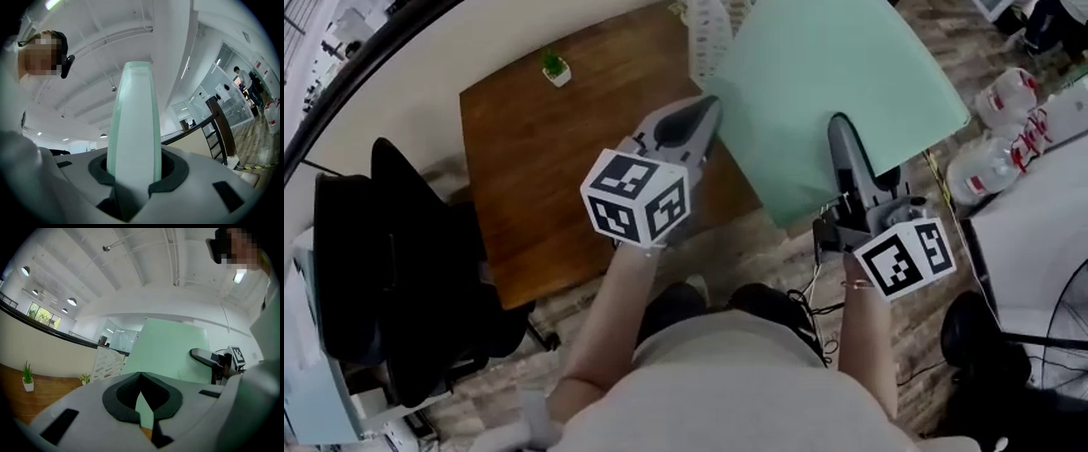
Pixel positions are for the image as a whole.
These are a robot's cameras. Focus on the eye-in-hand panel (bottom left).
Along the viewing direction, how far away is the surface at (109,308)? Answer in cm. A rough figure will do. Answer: approximately 240 cm
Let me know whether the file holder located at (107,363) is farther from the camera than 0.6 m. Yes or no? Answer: no
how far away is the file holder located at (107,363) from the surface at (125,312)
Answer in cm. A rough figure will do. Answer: approximately 203 cm
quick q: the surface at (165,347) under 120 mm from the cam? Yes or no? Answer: no
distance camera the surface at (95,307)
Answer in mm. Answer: approximately 2956 mm
